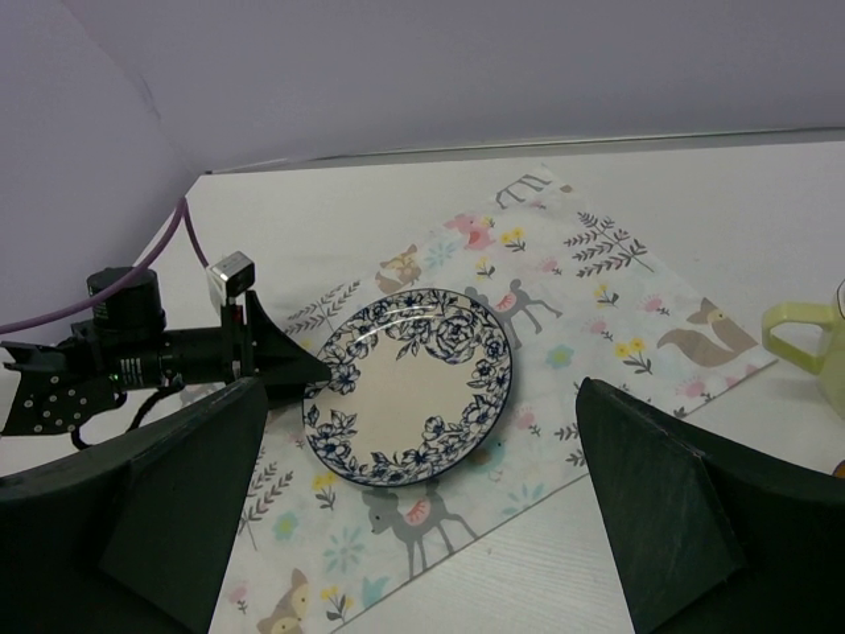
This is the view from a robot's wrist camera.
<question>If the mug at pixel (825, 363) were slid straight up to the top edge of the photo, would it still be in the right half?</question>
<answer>yes</answer>
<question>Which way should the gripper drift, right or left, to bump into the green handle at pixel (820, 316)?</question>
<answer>right</answer>
